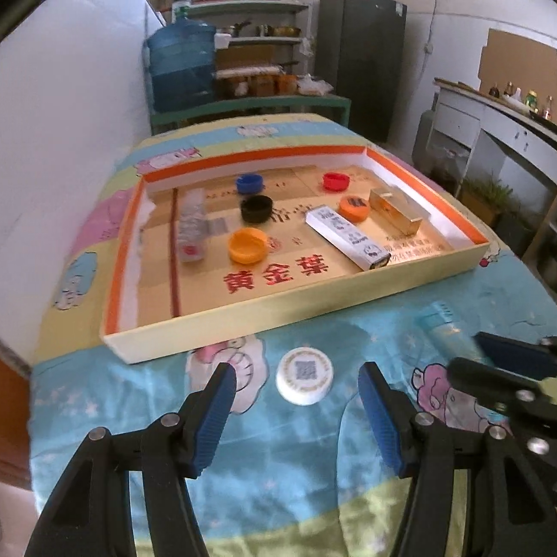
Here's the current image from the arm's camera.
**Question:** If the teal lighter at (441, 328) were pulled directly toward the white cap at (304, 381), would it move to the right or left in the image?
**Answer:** left

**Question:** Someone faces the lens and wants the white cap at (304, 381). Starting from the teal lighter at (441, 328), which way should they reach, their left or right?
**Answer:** right

